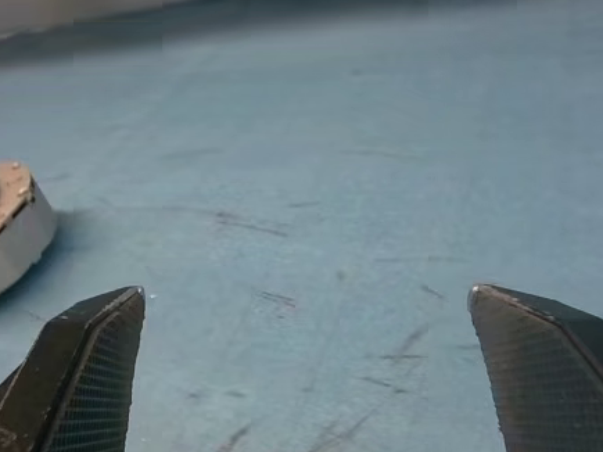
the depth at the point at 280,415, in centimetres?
19.0 centimetres from the camera.
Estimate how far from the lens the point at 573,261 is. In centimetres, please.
Approximately 21.5 centimetres.
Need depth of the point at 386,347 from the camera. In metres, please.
0.203 metres.
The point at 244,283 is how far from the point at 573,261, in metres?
They're about 0.132 metres apart.
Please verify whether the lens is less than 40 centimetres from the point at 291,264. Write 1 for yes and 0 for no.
1
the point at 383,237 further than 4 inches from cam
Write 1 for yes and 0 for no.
1
